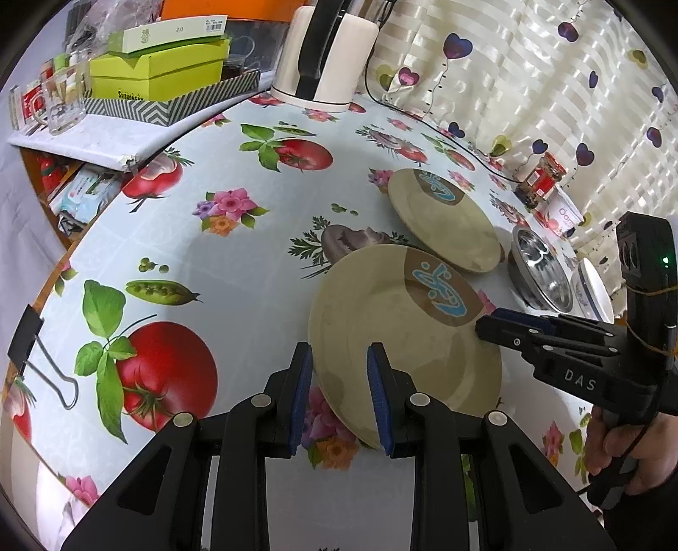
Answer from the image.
**Can you tell how far the surface at (x=364, y=432) is from the camera (inches)? Roughly is fine. Use a full sentence.**
From where the picture was taken, the surface at (x=364, y=432) is about 5 inches away.

**From the surface at (x=549, y=263), how far is the surface at (x=449, y=206) (inches)? Roughly is fine. Use a full sentence.**
From the surface at (x=549, y=263) to the surface at (x=449, y=206) it is 7 inches.

**Is the surface at (x=549, y=263) or is the surface at (x=458, y=384) the farther one from the camera? Use a full sentence.**
Measured from the camera, the farther of the surface at (x=549, y=263) and the surface at (x=458, y=384) is the surface at (x=549, y=263).

**Distance of the surface at (x=125, y=239) from the lens (inches)? Roughly is fine. Tell me briefly.**
The camera depth at the surface at (x=125, y=239) is 6 inches.

